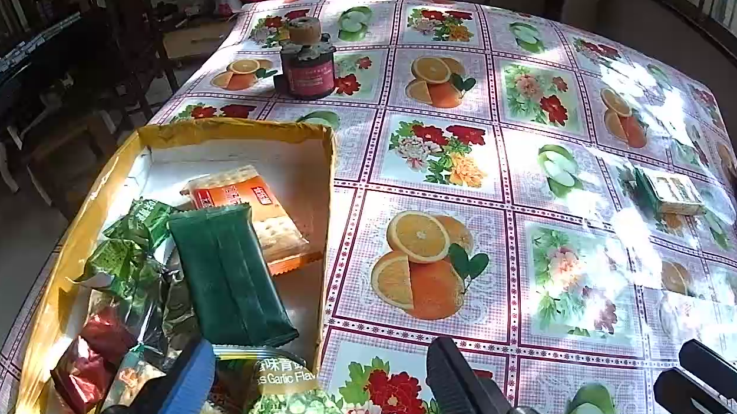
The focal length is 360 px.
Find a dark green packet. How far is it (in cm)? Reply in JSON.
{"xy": [239, 310], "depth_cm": 18.5}
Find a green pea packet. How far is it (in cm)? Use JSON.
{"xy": [288, 400], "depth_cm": 15.1}
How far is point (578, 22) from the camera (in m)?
1.294
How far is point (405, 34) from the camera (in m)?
0.409
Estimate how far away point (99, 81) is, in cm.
125.8
